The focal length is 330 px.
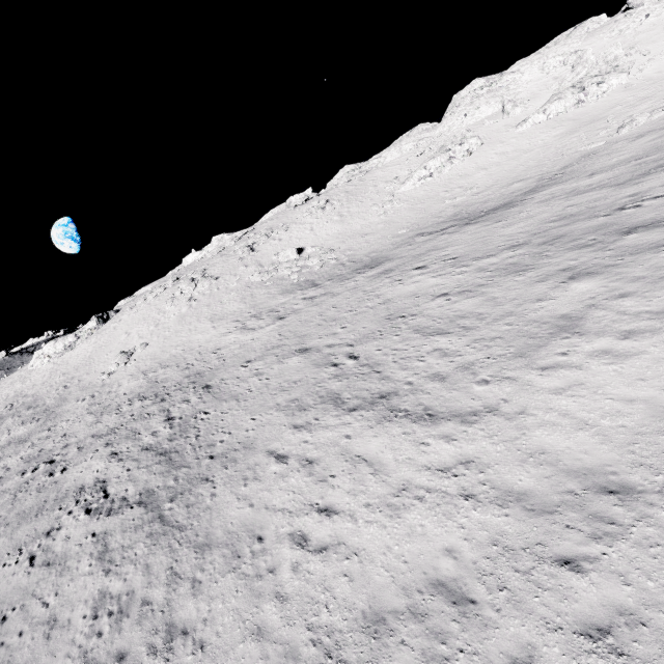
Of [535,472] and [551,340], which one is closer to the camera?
[535,472]

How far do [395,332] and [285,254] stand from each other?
26.5 meters

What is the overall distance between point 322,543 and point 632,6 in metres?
74.1

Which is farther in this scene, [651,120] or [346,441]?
[651,120]

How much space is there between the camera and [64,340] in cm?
4812

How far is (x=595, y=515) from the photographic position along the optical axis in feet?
23.0

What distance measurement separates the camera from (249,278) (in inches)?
1547

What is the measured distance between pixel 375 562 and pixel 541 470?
4693 mm

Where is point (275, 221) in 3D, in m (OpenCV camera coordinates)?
(-8.87, -17.34, 52.09)

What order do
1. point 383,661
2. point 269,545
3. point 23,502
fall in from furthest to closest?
1. point 23,502
2. point 269,545
3. point 383,661

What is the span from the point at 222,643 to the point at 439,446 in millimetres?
7318

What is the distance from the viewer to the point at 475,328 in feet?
46.9

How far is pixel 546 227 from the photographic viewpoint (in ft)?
63.5

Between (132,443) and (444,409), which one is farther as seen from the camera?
(132,443)

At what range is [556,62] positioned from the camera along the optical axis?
4778 cm

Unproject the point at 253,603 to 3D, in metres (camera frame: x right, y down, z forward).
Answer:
(-1.95, 6.75, 8.26)

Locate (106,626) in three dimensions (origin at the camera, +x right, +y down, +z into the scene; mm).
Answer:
(-6202, 8084, 9125)

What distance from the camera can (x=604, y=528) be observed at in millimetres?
6746

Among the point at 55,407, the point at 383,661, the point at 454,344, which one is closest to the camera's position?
the point at 383,661

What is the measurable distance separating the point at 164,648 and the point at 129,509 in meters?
6.37

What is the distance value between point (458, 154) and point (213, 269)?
35.9 m

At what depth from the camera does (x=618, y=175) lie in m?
21.7

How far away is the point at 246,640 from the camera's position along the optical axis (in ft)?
24.9
